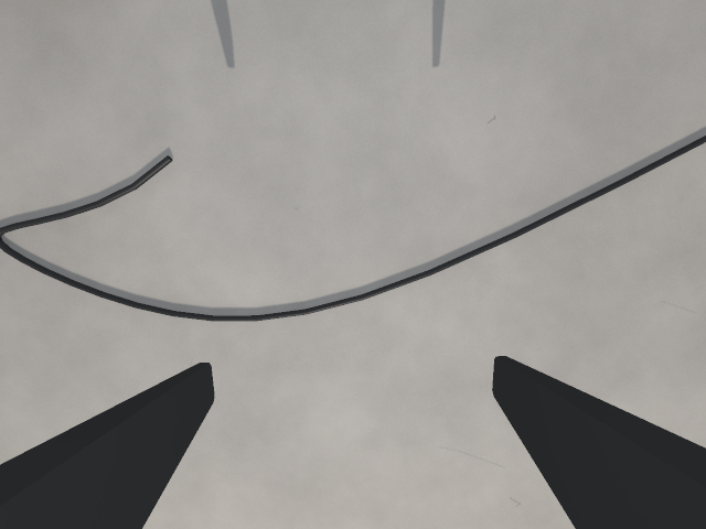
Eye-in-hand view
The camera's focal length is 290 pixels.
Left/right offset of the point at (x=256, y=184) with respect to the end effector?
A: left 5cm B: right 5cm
A

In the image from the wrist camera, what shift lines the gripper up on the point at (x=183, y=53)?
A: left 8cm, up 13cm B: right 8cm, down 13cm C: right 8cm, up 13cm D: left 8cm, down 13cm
A

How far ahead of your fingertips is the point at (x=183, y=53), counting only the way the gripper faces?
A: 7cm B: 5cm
A

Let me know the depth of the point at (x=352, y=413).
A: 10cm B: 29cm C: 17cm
C

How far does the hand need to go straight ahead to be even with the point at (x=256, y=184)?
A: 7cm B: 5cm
A

